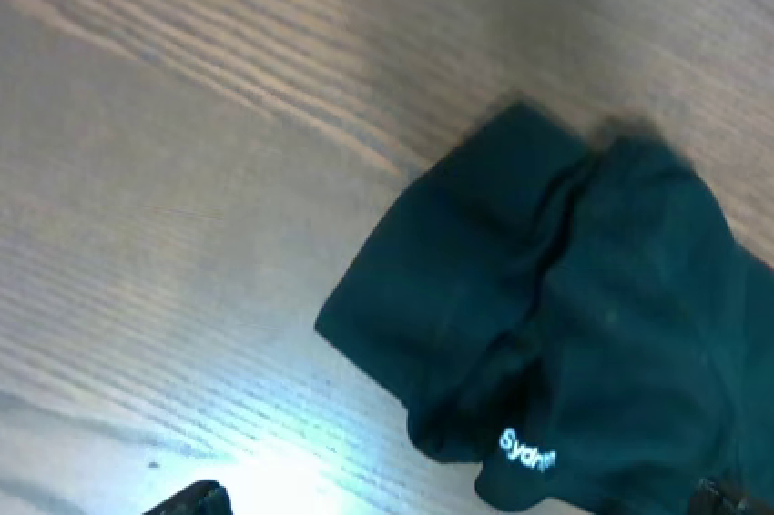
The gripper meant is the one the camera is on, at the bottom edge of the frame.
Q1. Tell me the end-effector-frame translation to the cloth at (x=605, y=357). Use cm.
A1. right: 8.1, down: 10.2 and forward: 21.3

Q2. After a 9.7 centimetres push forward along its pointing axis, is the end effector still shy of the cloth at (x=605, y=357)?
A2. yes

